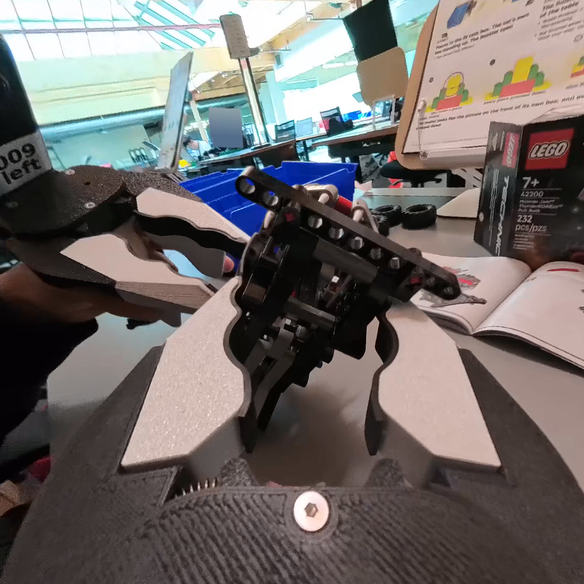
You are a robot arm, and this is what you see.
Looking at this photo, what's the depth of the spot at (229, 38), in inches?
Around 120.7 in.

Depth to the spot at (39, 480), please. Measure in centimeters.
It's 74.9 cm away.

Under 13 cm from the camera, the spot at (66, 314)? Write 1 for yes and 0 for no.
0

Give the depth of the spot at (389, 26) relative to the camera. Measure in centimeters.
Approximately 160.0 cm.

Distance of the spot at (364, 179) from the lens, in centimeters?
Roughly 278.2 cm.

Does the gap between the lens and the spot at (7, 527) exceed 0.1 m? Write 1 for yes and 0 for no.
1

